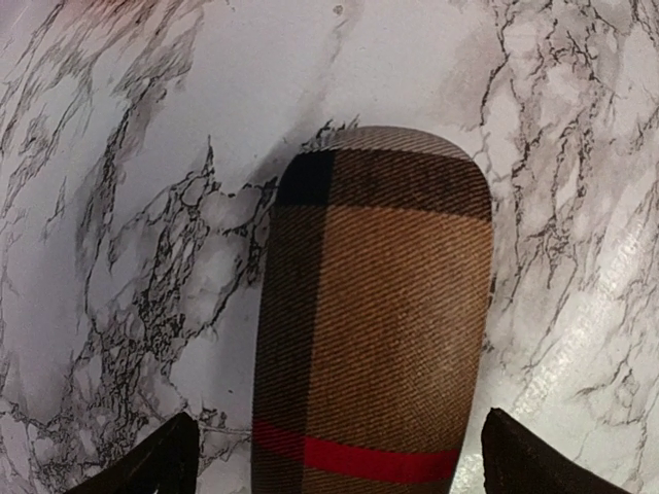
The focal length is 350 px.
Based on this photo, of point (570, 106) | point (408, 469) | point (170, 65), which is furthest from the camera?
point (170, 65)

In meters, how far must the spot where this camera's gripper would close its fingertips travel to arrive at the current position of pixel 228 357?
0.054

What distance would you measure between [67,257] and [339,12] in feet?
0.559

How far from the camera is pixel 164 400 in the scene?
127 mm

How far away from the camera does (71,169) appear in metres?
0.140

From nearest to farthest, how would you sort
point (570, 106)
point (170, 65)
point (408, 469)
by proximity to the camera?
point (408, 469) < point (570, 106) < point (170, 65)

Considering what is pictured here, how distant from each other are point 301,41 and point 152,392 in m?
0.160

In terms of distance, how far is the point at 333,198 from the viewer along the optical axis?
0.086 metres

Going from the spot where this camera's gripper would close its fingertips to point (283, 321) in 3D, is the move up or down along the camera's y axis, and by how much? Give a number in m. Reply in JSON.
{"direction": "up", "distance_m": 0.036}

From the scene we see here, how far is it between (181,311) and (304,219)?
73 millimetres

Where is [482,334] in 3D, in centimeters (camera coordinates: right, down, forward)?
(3.7, 2.0, 8.1)

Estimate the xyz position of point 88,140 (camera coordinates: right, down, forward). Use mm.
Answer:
(-125, -57, 139)

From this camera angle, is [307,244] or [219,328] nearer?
[307,244]

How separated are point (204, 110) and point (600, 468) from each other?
22.9cm

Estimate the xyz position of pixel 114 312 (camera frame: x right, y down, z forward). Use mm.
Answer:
(-98, 26, 132)

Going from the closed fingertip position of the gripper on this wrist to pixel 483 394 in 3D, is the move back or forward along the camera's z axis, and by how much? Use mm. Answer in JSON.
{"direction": "forward", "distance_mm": 17}

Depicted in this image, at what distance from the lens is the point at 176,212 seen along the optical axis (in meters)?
0.129

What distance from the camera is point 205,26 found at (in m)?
0.132

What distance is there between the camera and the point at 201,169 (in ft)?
0.420

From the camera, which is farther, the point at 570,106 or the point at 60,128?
the point at 60,128

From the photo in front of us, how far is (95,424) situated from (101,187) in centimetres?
11.8

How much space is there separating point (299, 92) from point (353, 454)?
12.3 centimetres

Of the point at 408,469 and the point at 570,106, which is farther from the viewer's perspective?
the point at 570,106

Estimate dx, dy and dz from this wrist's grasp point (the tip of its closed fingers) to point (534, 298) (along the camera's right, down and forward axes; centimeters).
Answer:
(6.9, -3.7, 1.6)

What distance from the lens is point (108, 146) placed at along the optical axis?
13.6 cm

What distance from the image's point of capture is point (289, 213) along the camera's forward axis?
9.1 centimetres

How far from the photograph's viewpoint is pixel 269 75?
0.126 meters
